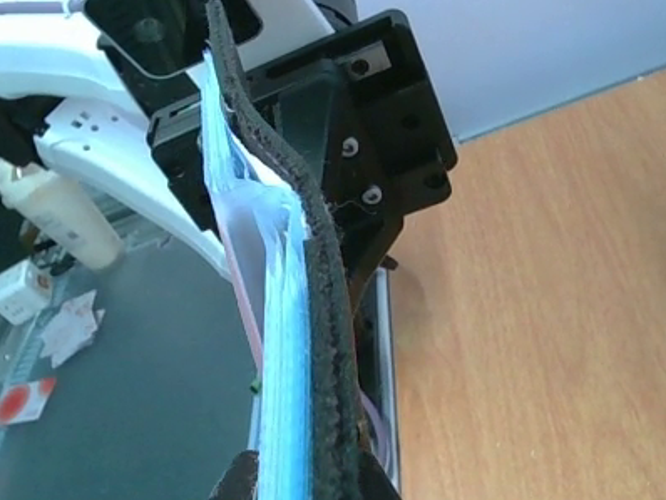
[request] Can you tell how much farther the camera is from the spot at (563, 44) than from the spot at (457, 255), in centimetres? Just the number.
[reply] 10.9
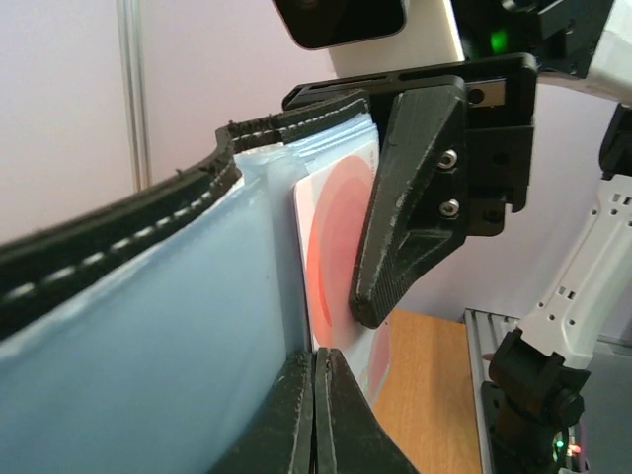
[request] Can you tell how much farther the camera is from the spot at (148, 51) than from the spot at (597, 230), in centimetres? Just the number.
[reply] 38.5
